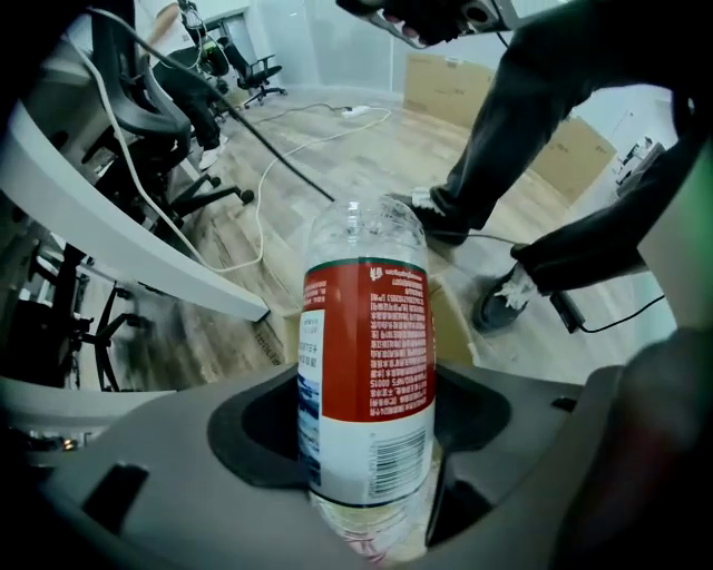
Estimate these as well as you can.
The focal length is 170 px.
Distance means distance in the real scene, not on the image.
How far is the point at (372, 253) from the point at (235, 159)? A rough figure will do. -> 1311 millimeters.
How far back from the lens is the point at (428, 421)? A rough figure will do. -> 73 millimeters.
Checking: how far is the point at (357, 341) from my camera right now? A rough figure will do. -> 73 millimeters.
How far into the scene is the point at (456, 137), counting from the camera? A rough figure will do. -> 683 millimeters.
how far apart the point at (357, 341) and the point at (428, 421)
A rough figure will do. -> 64 millimeters.
